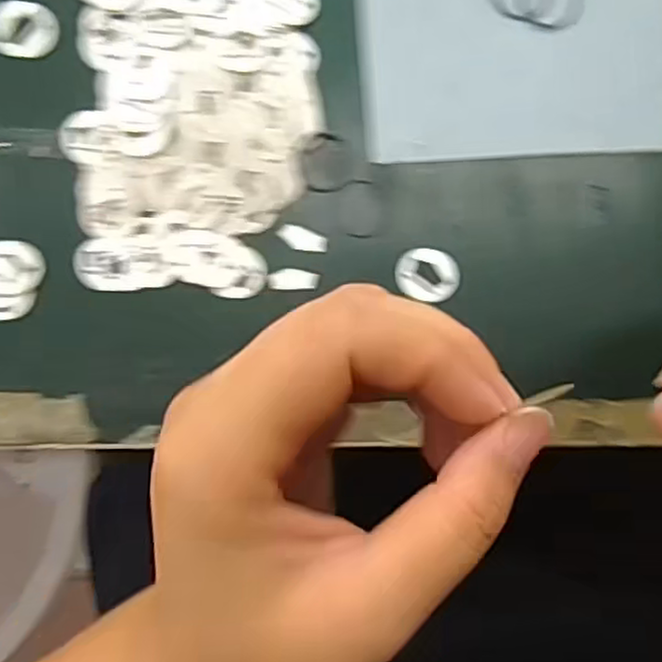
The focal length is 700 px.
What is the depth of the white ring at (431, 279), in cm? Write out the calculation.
Edge pixels: (394, 275), (460, 275)
Real size: about 2.3 cm
Size in pixels = 460 - 394 = 66 px
Distance = focal length * real size / size in pixels = 700 * 2.3 / 66 = 24.4 cm
